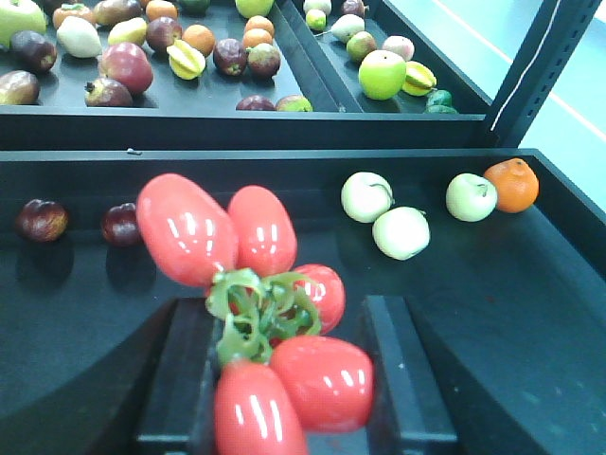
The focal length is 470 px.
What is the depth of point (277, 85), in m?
1.099
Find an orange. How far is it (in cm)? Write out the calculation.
Location: (512, 175)
Opposite edges: (504, 161), (523, 209)
Size in pixels = √((523 − 504)² + (209 − 161)²) = 52 px
Actual size ≈ 9.4 cm
Distance from the camera = focal length × actual size ÷ size in pixels = 470 × 9.4 ÷ 52 = 85.0 cm
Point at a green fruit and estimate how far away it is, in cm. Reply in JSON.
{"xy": [17, 21], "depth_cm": 94.2}
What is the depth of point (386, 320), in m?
0.105
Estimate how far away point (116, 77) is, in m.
0.889
